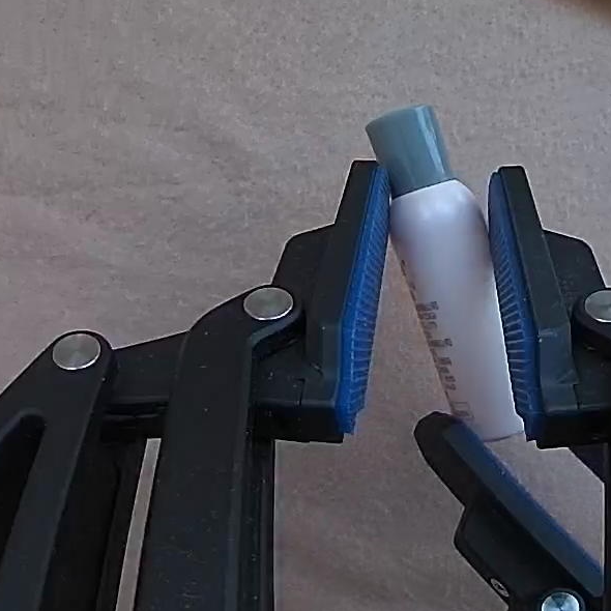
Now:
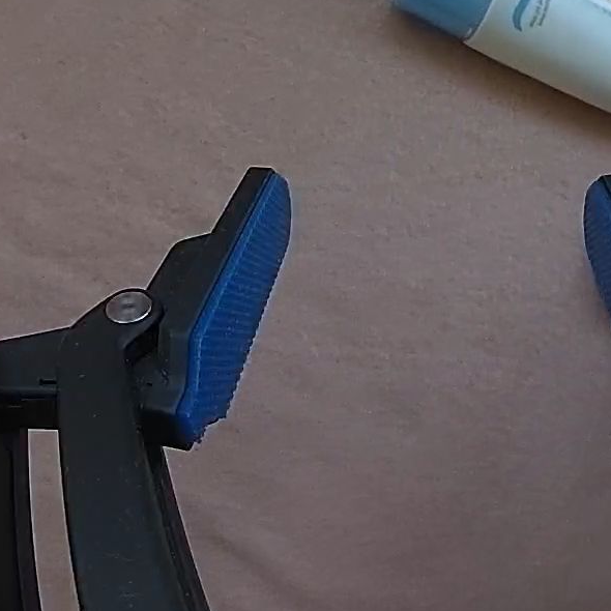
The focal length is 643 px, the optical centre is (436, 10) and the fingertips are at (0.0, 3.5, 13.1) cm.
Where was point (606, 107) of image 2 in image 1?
out of view
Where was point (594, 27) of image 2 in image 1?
out of view
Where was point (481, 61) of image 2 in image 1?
out of view
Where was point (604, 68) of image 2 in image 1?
out of view
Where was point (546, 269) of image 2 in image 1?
[603, 181]
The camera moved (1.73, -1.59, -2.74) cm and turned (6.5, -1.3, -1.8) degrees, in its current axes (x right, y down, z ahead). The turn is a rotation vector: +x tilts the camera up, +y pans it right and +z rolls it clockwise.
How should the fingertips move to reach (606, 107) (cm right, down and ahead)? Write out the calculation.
In image 1: out of view, so can't triangulate
Depth ≈ 26.2 cm
Right of the camera ≈ 7.2 cm
Down from the camera ≈ 4.1 cm
From the fingertips = (right, down, depth) - fingertips = (7.2, 4.1, 26.2) - (0.0, 3.5, 13.1) = (7.2, 0.6, 13.1) cm
Between the fingers? no
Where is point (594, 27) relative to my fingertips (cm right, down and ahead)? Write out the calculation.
In image 1: out of view, so can't triangulate
Depth ≈ 25.7 cm
Right of the camera ≈ 6.5 cm
Down from the camera ≈ 0.7 cm
From the fingertips = (right, down, depth) - fingertips = (6.5, 0.7, 25.7) - (0.0, 3.5, 13.1) = (6.5, -2.8, 12.6) cm
Between the fingers? no
